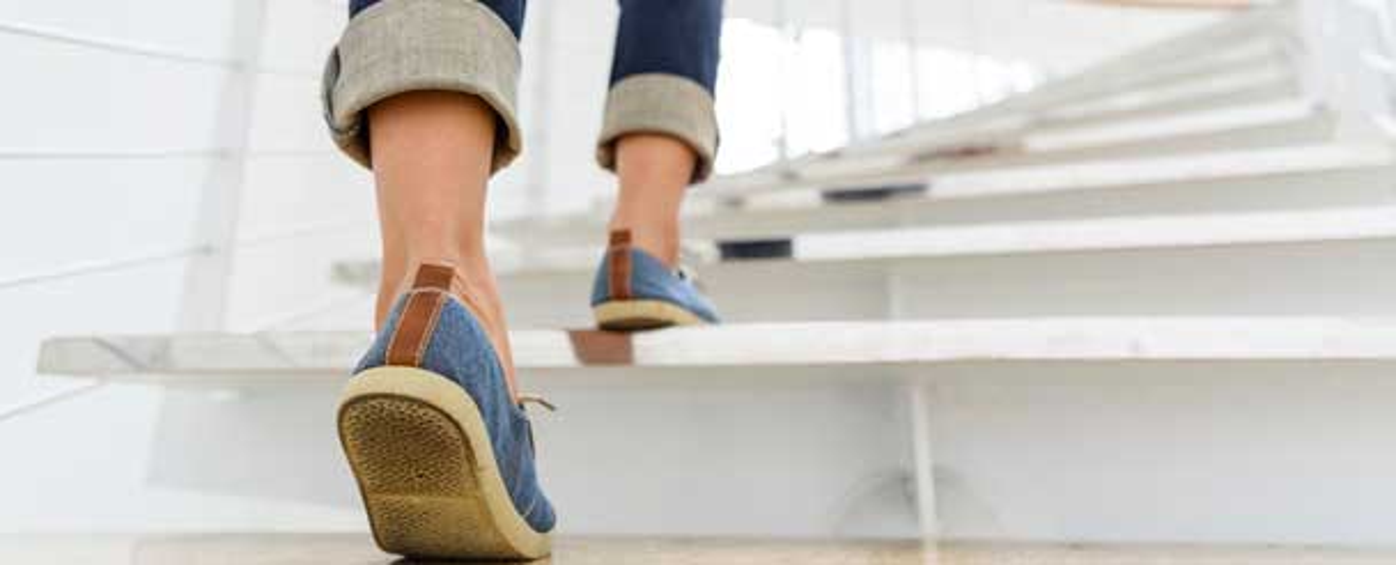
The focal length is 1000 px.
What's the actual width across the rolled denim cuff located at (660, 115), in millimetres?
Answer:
roughly 112 mm
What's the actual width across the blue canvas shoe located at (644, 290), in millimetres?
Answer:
roughly 75 mm
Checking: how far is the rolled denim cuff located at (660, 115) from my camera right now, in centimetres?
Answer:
102.0 cm from the camera.
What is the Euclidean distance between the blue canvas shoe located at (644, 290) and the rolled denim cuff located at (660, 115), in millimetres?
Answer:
It comes to 182 mm.
